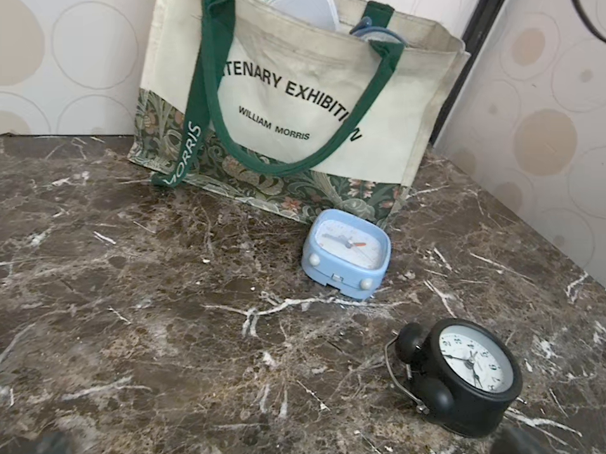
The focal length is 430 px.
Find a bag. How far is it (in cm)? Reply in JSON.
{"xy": [317, 104], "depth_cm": 41.4}
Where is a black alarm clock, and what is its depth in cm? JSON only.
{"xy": [461, 368], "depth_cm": 36.5}
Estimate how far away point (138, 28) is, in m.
0.56
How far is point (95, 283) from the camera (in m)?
0.39
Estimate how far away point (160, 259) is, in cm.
42.8
